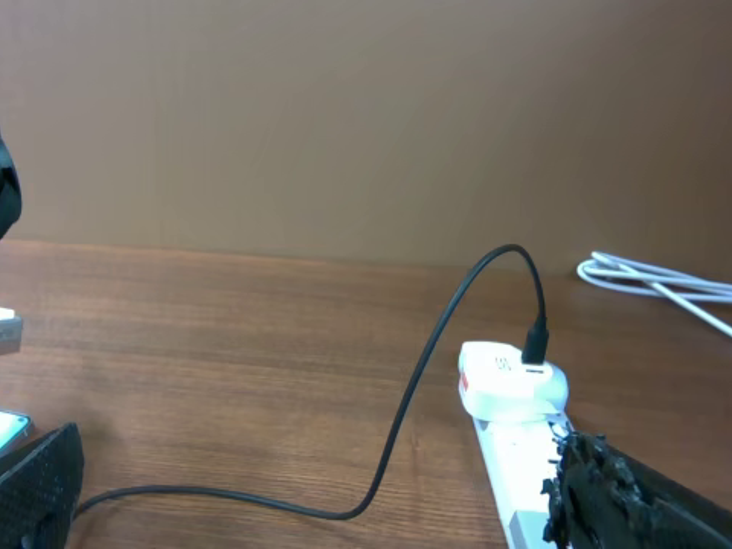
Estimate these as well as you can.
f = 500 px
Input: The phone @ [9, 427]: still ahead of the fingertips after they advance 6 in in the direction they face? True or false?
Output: True
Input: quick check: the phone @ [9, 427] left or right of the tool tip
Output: Left
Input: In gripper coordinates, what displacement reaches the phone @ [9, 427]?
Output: Left by 8.3 in, down by 6.3 in and forward by 7.2 in
